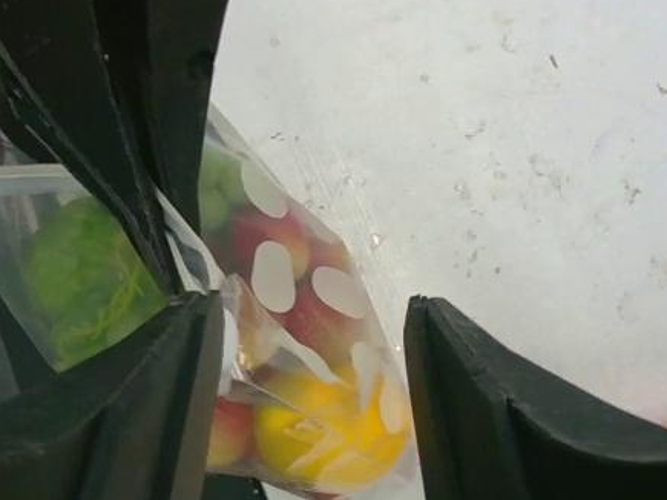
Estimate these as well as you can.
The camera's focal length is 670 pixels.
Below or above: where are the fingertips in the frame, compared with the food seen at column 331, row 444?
Above

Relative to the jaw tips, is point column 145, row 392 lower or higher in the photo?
Lower

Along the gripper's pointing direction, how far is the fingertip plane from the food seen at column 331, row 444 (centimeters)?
Approx. 2.4 cm

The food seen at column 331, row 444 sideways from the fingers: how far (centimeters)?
0.6 cm to the right

